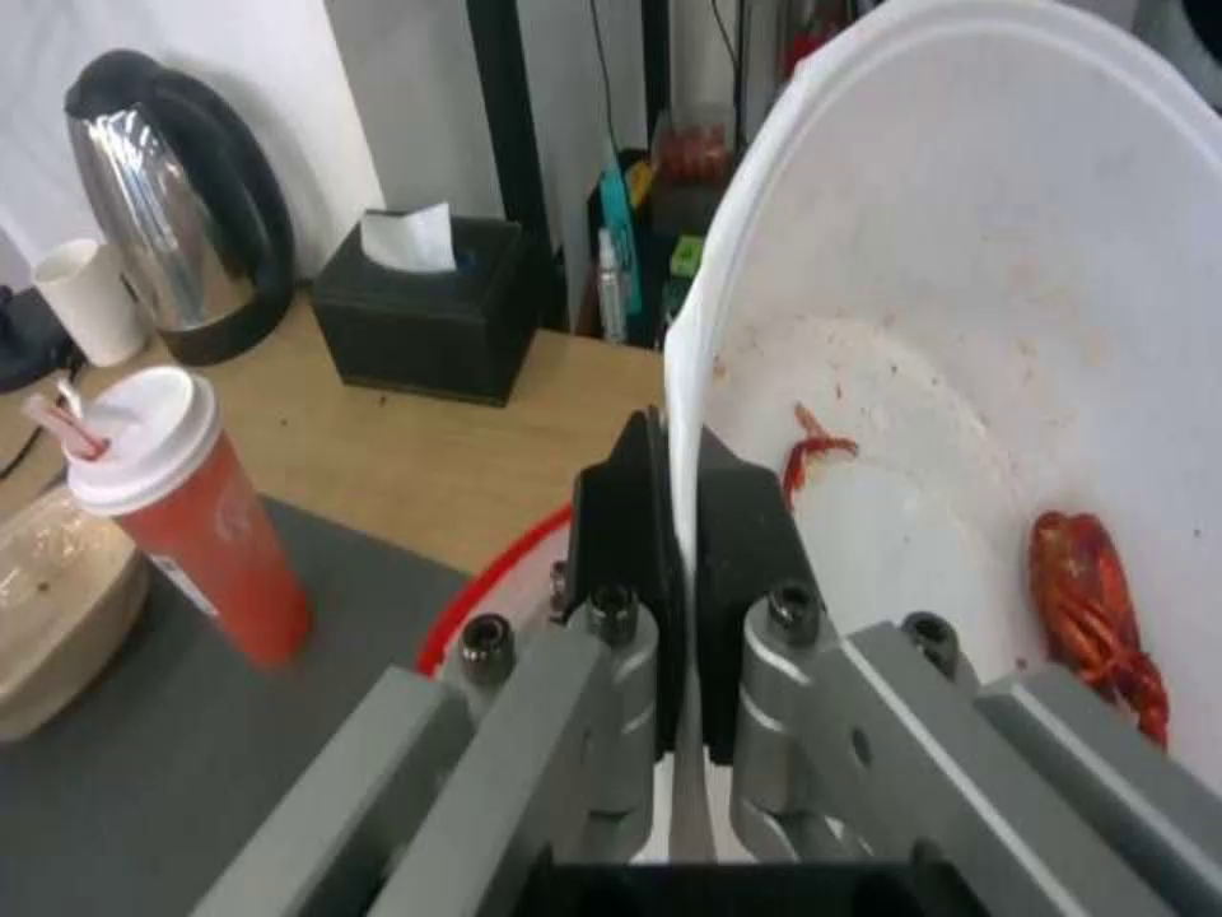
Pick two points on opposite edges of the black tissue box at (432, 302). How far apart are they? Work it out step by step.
Real span ≈ 22.9 cm
Opposite edges: (314, 287), (537, 317)
Apparent span = √((537 - 314)² + (317 - 287)²) = 225 px
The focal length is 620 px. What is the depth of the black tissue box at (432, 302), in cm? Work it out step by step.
Depth = focal length · real span / apparent span = 620 · 22.9 / 225 = 63.1 cm
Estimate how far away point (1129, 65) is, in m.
0.153
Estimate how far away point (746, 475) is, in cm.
12.0
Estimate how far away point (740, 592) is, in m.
0.095
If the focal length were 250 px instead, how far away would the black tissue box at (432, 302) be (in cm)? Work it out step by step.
Depth = focal length · real span / apparent span = 250 · 22.9 / 225 = 25.4 cm
